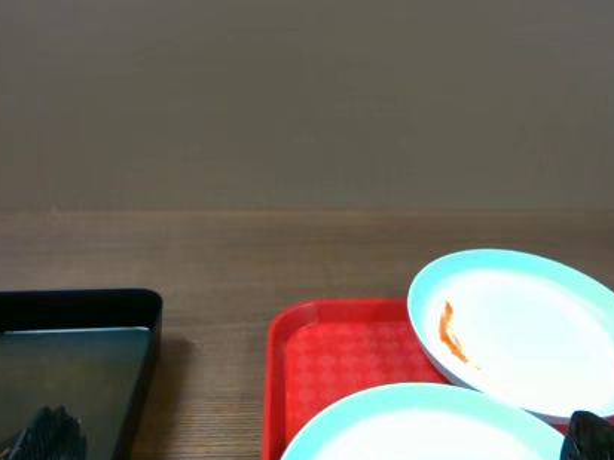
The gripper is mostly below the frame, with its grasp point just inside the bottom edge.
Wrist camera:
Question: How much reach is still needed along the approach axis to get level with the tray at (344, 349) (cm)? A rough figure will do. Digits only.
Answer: 24

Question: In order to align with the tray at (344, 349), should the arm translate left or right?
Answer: right

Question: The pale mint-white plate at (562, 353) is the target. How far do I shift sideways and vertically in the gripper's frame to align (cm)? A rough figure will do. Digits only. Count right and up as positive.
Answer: [19, -15]

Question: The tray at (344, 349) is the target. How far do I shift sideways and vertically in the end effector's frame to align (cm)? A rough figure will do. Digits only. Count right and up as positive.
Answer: [2, -15]

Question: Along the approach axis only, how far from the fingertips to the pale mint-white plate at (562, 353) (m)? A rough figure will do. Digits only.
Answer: 0.24

